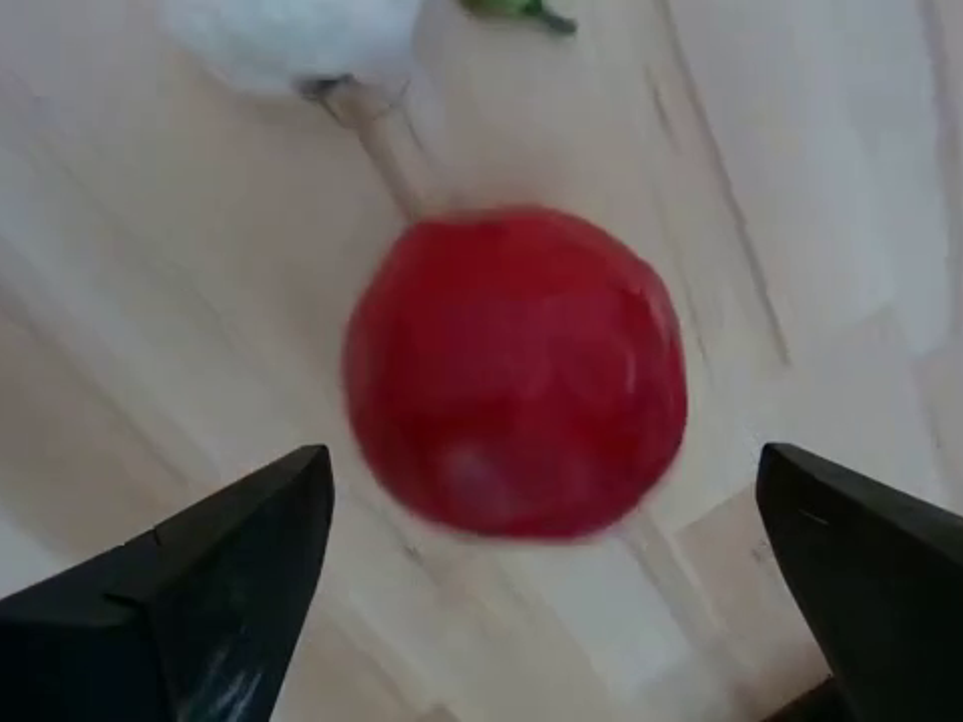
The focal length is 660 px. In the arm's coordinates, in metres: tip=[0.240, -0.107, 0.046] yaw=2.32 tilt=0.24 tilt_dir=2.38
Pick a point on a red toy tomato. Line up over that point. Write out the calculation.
Red toy tomato: pixel (514, 388)
Spot straight below the gripper: (548, 476)
Gap right in the picture ≈ -0.006 m
Gap up in the picture ≈ 0.015 m
Picture right, in the arm's axes = (cos(yaw), sin(yaw)) = (cos(2.32), sin(2.32)) = (-0.681, 0.732)
Picture up, in the arm's axes = (-sin(yaw), cos(yaw)) = (-0.732, -0.681)
Move = gap right × picture right + gap up × picture up = -0.006 × (-0.681, 0.732) + 0.015 × (-0.732, -0.681) = (-0.007, -0.015) m
Target = tip + move = (0.240, -0.107) + (-0.007, -0.015) = (0.233, -0.122) m
Length of the move = √((-0.007)² + (-0.015)²) = 0.017 m
Lined up already (within 0.02 m)? 0.017 < 0.02, so yes
